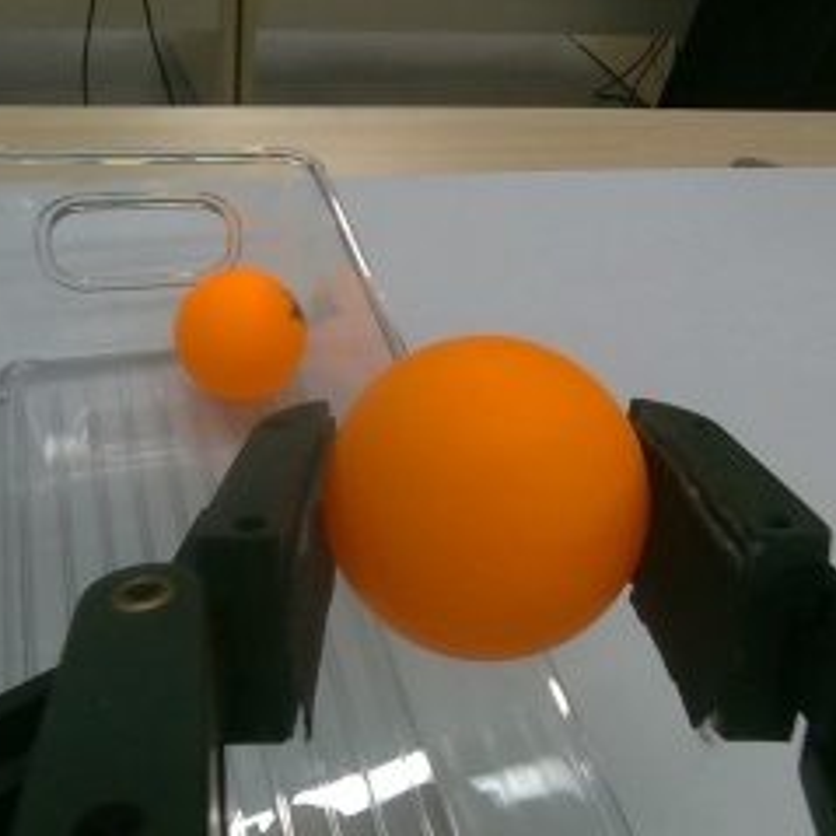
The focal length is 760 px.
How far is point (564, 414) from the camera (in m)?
0.074
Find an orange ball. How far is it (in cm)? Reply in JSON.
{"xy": [239, 320], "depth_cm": 22.2}
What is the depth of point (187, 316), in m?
0.224
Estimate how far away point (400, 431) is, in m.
0.078
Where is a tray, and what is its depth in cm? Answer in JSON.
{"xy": [68, 445], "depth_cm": 22.6}
